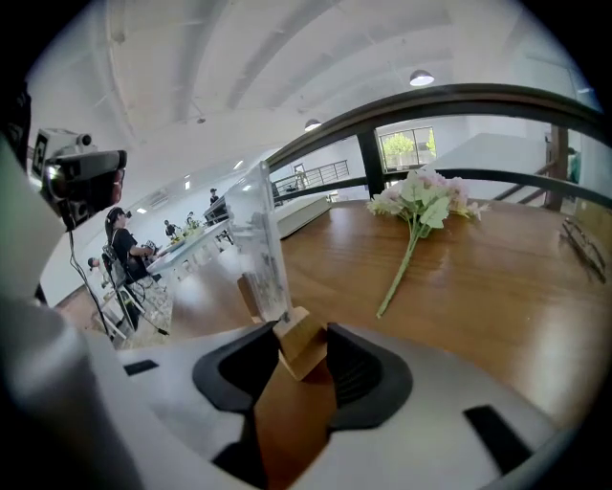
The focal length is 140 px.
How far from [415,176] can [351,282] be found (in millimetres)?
228

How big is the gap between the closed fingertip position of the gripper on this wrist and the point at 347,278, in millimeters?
94

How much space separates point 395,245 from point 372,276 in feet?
0.236

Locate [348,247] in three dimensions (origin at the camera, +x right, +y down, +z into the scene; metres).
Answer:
(0.072, -0.004, 0.238)

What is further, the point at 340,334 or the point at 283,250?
the point at 283,250

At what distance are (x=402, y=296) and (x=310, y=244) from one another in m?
0.201

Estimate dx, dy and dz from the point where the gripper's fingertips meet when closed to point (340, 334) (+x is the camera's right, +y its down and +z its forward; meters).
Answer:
(0.027, -0.005, -0.033)

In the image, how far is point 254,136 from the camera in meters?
3.796

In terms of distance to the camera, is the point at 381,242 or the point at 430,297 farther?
the point at 381,242

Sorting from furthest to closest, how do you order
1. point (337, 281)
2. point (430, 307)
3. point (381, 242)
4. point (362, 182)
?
1. point (362, 182)
2. point (381, 242)
3. point (337, 281)
4. point (430, 307)

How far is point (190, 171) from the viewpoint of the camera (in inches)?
121.68

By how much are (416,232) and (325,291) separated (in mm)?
154

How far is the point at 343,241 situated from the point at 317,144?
1.508 feet

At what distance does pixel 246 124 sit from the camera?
137.47 inches

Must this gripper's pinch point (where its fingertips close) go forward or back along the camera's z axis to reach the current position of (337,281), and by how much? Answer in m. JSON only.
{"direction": "forward", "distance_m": 0.074}

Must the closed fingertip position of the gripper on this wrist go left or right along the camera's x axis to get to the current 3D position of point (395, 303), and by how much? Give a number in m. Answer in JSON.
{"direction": "right", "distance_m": 0.094}

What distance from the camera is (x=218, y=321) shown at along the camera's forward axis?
0.618ft

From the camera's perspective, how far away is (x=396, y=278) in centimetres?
14.1

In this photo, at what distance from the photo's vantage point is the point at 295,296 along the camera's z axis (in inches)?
7.30

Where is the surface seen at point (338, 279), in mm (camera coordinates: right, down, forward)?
(41, 39, 182)

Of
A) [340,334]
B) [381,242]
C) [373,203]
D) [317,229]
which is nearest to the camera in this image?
[340,334]

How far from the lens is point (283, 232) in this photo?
37.3 centimetres

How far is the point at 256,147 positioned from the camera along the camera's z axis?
3.977m

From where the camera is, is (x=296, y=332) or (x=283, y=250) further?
(x=283, y=250)

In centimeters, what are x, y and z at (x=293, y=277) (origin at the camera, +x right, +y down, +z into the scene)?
(-2.0, 4.3, 22.3)

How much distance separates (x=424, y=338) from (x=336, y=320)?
8.1 cm

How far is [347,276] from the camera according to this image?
18.1 cm
